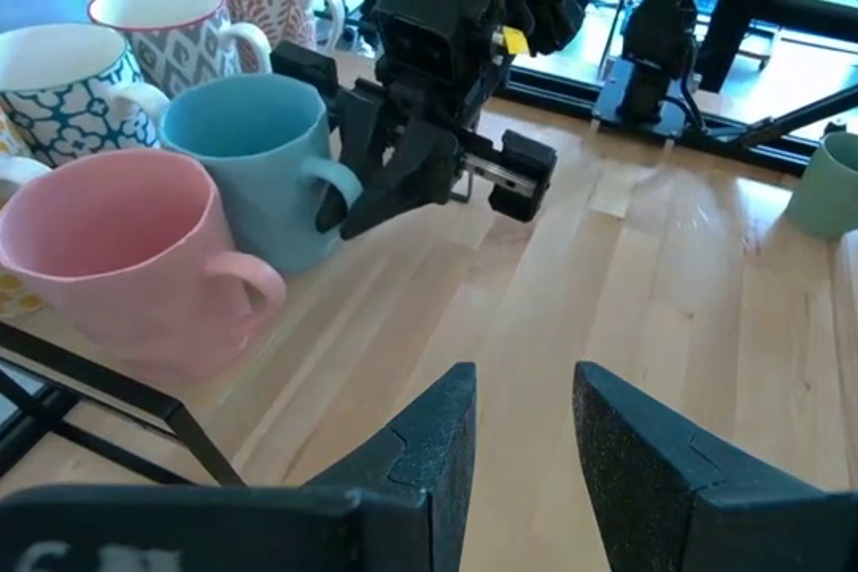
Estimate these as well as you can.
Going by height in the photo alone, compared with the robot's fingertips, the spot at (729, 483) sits lower.
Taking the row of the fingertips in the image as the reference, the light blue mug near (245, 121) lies above it.
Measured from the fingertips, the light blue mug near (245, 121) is 261 millimetres away.
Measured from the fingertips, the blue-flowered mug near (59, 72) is 330 millimetres away.
